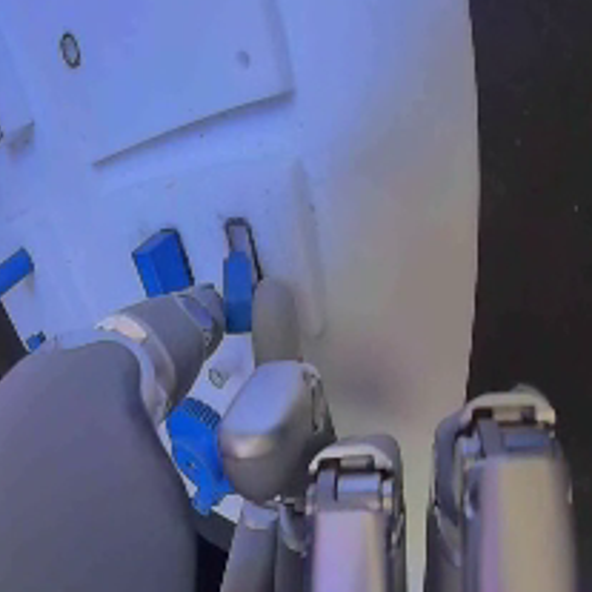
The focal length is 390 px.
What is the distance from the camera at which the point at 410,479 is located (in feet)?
0.525

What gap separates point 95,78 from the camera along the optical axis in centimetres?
13.8

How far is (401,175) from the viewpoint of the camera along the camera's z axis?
0.113 m

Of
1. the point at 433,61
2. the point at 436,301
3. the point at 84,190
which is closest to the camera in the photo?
the point at 433,61

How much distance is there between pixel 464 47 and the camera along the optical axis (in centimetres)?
9.1

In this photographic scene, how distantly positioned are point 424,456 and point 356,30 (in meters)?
0.125

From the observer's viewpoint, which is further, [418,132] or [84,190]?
[84,190]

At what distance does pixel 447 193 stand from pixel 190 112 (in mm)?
83

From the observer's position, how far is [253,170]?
12.8cm

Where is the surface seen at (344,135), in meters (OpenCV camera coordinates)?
(0.015, -0.038, 0.116)

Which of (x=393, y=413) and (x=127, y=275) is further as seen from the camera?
(x=127, y=275)

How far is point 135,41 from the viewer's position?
123 millimetres

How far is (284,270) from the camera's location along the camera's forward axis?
0.140 metres

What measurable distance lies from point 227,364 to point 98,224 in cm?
9.4

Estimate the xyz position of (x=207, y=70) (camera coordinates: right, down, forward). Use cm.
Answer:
(-2.5, -5.8, 11.7)

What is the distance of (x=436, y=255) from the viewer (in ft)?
0.389

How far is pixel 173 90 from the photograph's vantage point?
0.125 metres

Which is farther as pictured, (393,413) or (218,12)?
(393,413)

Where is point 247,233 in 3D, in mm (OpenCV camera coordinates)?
(-17, -18, 138)

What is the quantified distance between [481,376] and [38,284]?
0.276 metres

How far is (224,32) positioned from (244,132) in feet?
0.094

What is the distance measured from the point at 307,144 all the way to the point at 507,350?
81 millimetres

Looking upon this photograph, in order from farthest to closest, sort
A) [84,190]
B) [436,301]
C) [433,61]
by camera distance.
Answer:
[84,190], [436,301], [433,61]
